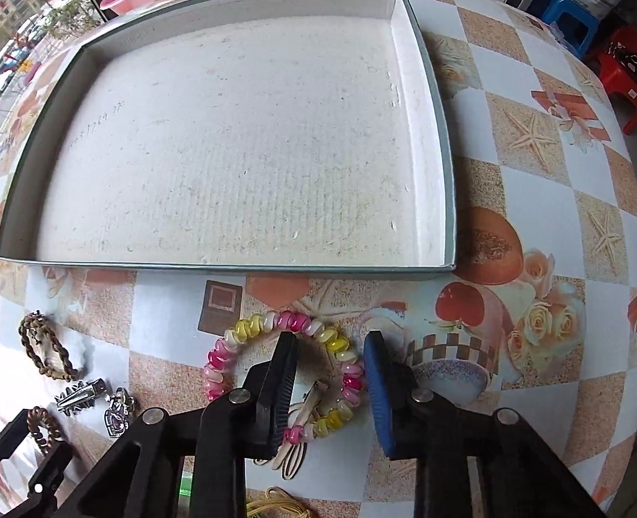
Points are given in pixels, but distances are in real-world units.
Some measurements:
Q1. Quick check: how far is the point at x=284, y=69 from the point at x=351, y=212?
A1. 11.4 cm.

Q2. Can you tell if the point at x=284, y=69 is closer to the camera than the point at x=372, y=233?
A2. No.

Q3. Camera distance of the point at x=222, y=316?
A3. 13.8 cm.

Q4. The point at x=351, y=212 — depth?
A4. 14.1 cm.

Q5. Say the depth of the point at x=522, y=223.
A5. 13.6 cm.

